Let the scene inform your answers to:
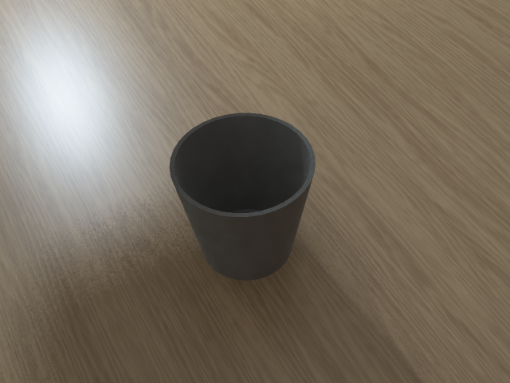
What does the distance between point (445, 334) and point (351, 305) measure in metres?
0.062

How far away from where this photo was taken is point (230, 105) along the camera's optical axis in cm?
59.9

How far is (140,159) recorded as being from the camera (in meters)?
0.559

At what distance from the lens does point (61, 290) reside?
18.73 inches

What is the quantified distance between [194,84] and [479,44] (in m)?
0.266

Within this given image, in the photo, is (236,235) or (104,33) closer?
(236,235)

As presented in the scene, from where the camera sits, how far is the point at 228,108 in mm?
597

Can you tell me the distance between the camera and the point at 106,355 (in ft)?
1.449

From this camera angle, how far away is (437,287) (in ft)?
1.539

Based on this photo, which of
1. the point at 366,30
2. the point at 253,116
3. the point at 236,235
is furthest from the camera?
the point at 366,30

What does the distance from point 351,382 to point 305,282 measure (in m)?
0.077

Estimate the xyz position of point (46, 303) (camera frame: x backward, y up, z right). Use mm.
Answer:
(-469, -75, -139)

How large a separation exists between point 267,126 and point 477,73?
0.820ft

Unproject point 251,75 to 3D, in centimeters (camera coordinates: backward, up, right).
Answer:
(-62.6, 10.3, -0.3)

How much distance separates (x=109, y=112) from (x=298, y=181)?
0.210 m

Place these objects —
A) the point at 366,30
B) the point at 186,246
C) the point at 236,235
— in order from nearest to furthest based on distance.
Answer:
the point at 236,235 → the point at 186,246 → the point at 366,30

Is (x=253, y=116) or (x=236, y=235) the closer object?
(x=236, y=235)

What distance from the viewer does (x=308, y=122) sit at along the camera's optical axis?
58.2cm

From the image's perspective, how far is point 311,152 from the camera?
0.441 meters

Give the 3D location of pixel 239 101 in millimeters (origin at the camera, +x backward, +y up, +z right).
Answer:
(-603, 77, -13)

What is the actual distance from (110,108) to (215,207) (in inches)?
6.34

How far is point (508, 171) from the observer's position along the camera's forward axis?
538mm

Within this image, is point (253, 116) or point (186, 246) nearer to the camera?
point (253, 116)
